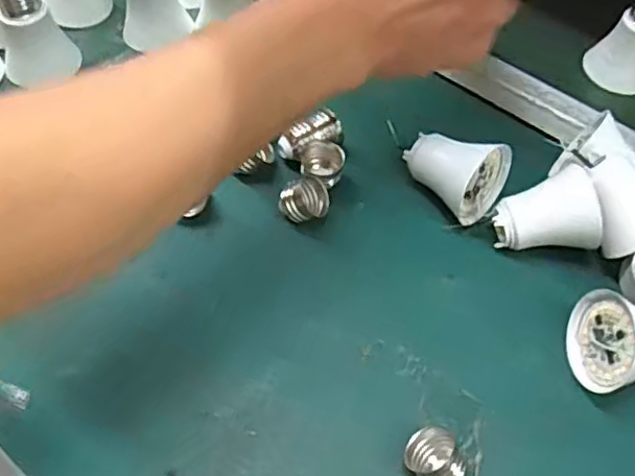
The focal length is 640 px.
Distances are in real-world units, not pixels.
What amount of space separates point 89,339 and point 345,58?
202 millimetres

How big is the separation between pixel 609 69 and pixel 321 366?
314 mm

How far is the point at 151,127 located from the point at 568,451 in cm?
26.1

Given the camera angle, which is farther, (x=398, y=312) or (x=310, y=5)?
(x=398, y=312)

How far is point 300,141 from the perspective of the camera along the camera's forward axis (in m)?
0.409

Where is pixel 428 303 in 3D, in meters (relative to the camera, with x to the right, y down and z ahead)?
(0.065, 0.038, 0.373)

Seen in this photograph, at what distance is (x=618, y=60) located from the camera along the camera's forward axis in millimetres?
466

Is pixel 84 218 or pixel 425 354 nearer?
pixel 84 218

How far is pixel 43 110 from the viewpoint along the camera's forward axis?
0.227m

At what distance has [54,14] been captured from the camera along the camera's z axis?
1.526 feet

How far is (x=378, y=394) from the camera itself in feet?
1.130

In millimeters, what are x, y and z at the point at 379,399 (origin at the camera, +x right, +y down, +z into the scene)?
(33, 87, 343)

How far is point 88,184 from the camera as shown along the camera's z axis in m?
0.236

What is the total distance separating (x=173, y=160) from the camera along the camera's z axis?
10.13 inches

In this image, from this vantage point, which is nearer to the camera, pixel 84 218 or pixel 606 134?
pixel 84 218

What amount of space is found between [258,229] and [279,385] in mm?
100

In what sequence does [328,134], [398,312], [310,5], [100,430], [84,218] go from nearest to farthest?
[84,218] → [310,5] → [100,430] → [398,312] → [328,134]

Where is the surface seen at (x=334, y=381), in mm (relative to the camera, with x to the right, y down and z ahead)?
(9, 78, 349)

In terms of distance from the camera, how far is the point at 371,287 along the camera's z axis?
1.253 feet

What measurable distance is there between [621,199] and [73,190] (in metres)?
0.290

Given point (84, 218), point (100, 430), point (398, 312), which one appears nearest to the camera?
point (84, 218)

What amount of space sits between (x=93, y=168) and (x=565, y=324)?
0.889 feet

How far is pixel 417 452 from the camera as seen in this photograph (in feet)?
1.044
